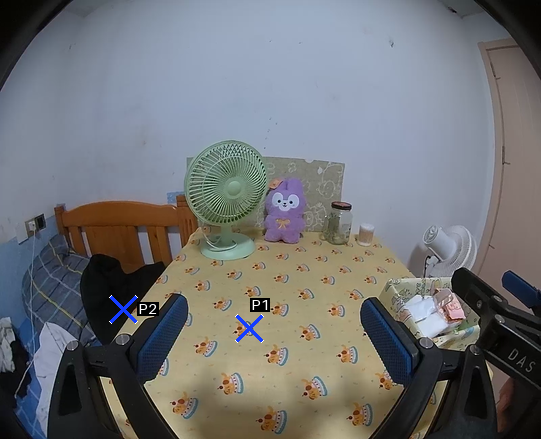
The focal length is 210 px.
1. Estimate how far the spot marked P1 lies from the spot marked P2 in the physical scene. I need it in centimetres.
63.8 cm
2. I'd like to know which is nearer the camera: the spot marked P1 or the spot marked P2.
the spot marked P1
